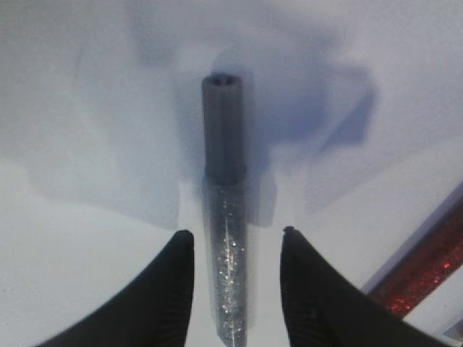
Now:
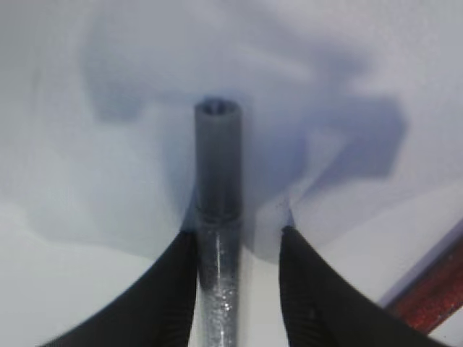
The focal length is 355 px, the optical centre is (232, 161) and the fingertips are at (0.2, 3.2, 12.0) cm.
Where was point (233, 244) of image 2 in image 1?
[238, 208]
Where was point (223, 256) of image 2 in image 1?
[228, 217]
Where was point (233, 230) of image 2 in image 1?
[237, 194]
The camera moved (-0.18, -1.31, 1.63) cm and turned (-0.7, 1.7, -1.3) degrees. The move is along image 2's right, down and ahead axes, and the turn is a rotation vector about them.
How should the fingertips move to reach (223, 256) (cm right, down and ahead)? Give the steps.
In image 1: (228, 217)
Lens distortion: small
Corrected for the turn = (228, 217) rotated by (0.7, -1.7, 1.3) degrees = (216, 212)
Parallax in y = 212 - 256 = -44 px
Pixels from centre = 212 - 161 = 51 px
Depth = (focal length · move down - pixels from centre · move ahead) / parallax = (355 · (-1.31) - 51 · 1.63) / (-44) = (-465.05 - 83.13) / (-44) = -548.18 / (-44) = 12.5 cm
Right of the camera = (x - centre x) · depth / focal length = (223 - 232) · 12.5 / 355 = -0.3 cm
Down from the camera = (y - centre y) · depth / focal length = (256 - 161) · 12.5 / 355 = 3.3 cm
From the fingertips = (right, down, depth) - fingertips = (-0.3, 3.3, 12.5) - (0.2, 3.2, 12.0) = (-0.5, 0.1, 0.5) cm
Between the fingers? yes
